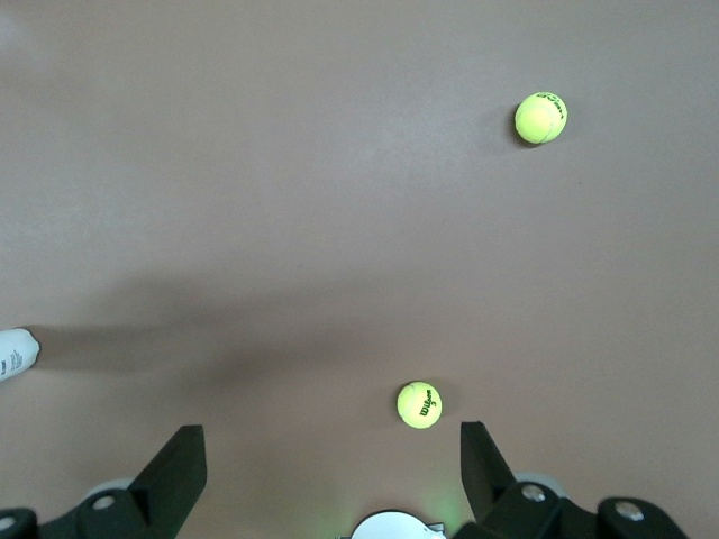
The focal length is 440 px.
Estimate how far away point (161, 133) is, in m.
0.637
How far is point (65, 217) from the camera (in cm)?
66.1
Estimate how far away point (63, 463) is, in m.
0.732
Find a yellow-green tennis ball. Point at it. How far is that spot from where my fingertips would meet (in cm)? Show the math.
Where the fingertips would meet: at (333, 429), depth ≈ 16.4 cm
Yellow-green tennis ball: at (540, 118), depth ≈ 57.3 cm
Forward = object depth - fingertip depth = 57.3 - 16.4 = 40.9 cm
Right of the fingertips ≈ 24.8 cm
Down from the fingertips ≈ -26.3 cm
Distance = √(forward² + right² + down²) = √(40.9² + 24.8² + (-26.3)²) = 54.6 cm
